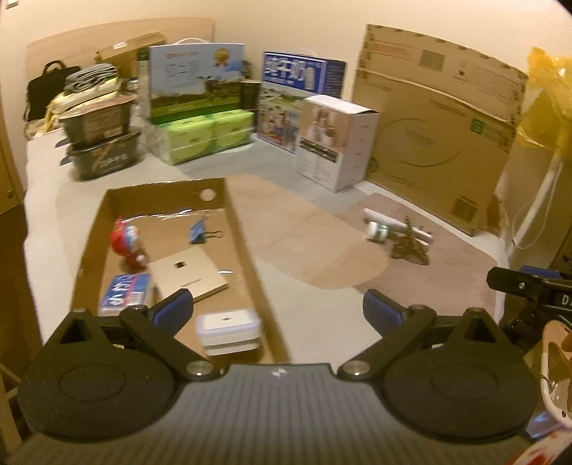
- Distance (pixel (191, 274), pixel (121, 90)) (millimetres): 1183
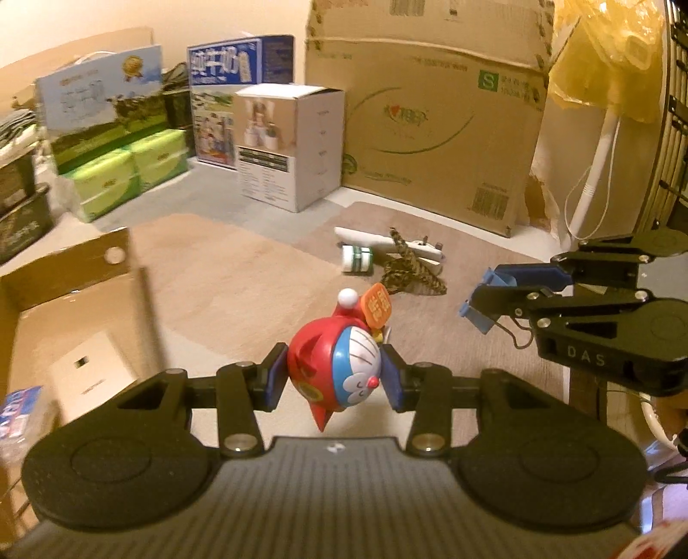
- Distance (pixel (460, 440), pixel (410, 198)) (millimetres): 406
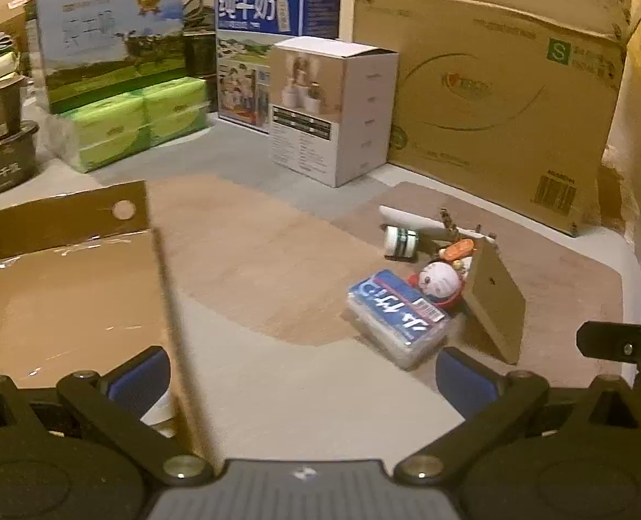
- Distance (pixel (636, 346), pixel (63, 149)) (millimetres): 751
